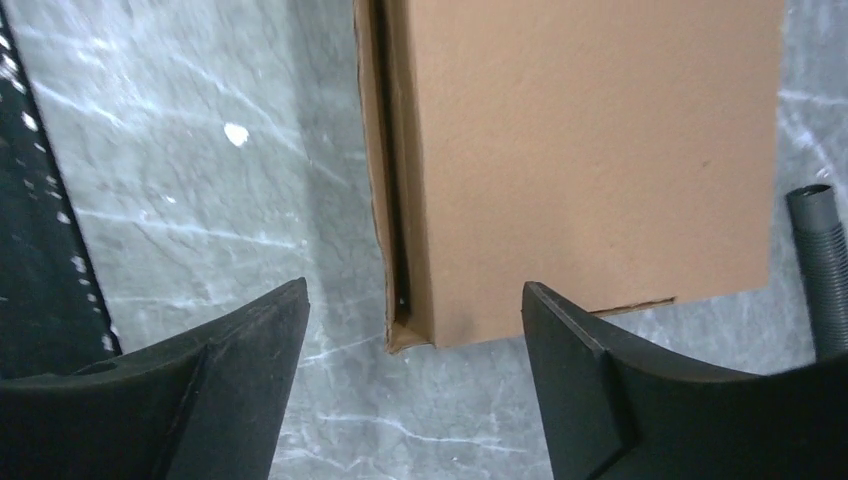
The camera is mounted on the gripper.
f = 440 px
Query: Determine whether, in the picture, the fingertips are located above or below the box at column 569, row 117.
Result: below
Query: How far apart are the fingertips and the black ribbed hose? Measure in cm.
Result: 30
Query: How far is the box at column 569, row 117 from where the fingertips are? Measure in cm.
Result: 10
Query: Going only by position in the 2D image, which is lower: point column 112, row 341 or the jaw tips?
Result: point column 112, row 341
